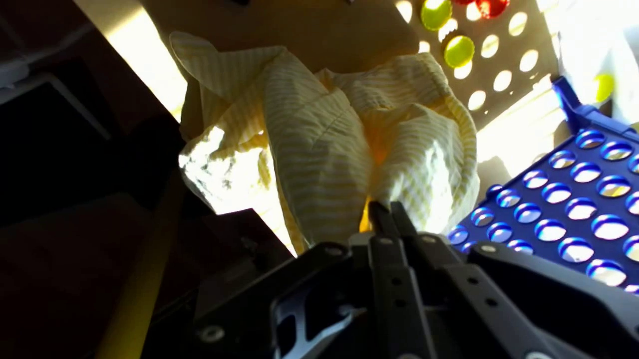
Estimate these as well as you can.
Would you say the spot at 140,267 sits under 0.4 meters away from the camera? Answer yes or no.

No.

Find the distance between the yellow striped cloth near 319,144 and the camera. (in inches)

7.9 inches.

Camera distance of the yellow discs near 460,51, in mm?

388 millimeters.

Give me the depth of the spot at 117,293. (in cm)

133.9 centimeters.

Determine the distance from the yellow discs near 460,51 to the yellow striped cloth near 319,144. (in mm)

265 millimeters.

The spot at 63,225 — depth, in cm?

117.0 centimeters.

